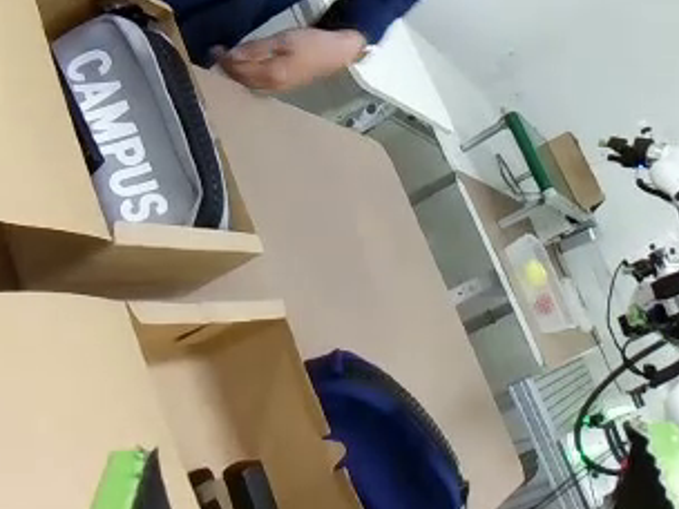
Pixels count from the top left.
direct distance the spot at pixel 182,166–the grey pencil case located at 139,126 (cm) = 4.4
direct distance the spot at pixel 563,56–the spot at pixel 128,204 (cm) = 332.7
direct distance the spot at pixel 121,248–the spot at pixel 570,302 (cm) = 196.6
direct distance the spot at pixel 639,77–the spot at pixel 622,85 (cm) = 9.3
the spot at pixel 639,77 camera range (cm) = 341.0
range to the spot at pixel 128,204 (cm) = 57.6
